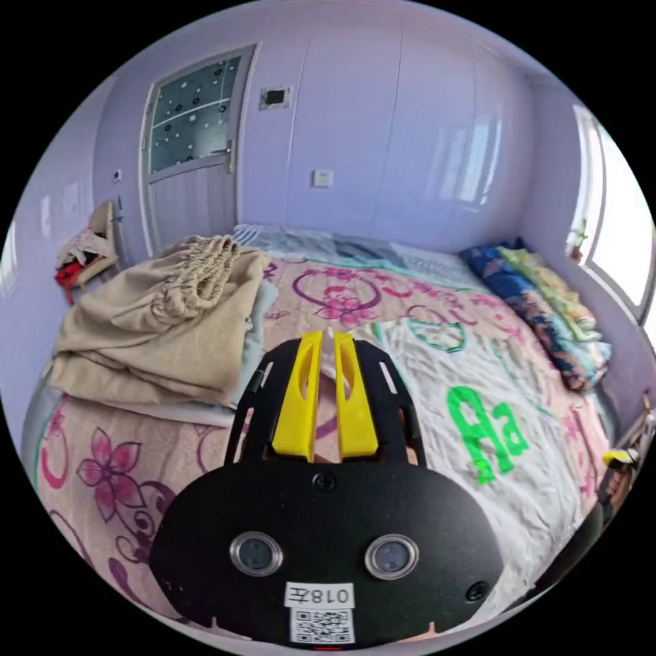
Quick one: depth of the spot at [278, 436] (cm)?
6.5
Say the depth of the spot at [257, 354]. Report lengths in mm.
300
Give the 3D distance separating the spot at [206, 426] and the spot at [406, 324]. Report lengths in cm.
54.2
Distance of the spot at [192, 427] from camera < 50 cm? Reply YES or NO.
YES.
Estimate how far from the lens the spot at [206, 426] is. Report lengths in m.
0.253
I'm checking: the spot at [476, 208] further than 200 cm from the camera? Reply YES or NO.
NO.
